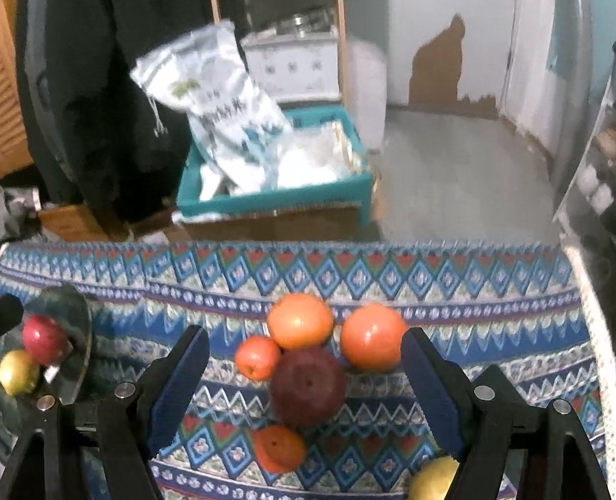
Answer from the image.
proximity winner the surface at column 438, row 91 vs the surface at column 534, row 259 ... the surface at column 534, row 259
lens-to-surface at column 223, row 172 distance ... 0.554 metres
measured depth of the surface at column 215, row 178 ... 0.579 metres
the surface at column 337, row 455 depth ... 0.235 metres
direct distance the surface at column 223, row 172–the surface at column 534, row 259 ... 0.548 metres
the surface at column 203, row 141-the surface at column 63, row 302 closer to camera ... the surface at column 63, row 302
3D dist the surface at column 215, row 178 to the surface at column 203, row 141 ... 0.084 metres
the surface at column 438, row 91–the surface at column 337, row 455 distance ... 1.682 metres
